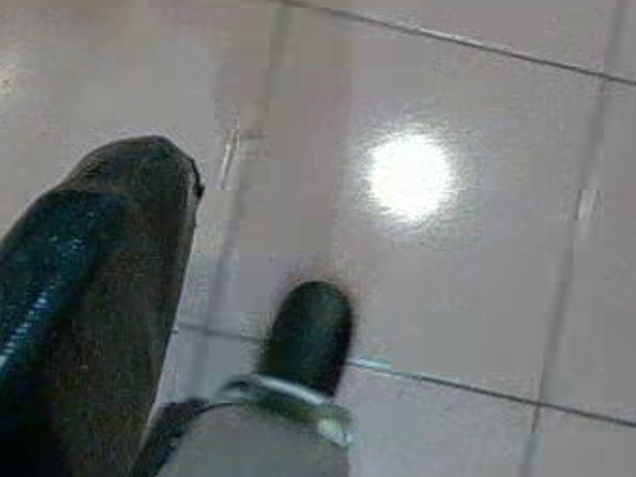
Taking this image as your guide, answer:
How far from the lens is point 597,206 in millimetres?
663

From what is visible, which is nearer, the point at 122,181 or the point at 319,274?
the point at 122,181

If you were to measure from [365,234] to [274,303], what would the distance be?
0.095m

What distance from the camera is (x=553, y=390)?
2.184 feet

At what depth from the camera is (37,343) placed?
0.205ft

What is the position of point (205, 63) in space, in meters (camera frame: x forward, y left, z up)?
(0.652, 0.096, 0.149)

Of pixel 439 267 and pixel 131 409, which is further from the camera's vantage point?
pixel 439 267

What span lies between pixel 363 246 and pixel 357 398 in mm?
126

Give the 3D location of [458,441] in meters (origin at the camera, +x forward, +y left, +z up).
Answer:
(0.665, -0.118, -0.169)

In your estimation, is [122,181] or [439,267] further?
[439,267]

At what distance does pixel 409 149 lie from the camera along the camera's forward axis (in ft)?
2.163

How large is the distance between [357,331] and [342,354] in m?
0.029

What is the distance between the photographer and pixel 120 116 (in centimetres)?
65.3

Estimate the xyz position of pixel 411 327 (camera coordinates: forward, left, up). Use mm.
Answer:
(662, -78, -74)

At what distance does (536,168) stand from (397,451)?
266mm

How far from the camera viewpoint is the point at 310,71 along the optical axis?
2.147ft

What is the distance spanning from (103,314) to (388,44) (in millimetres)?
614

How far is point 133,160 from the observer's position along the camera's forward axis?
0.086 m

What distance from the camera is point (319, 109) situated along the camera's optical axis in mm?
656

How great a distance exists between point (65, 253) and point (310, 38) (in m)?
0.610

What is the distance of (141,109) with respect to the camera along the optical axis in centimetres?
65.3
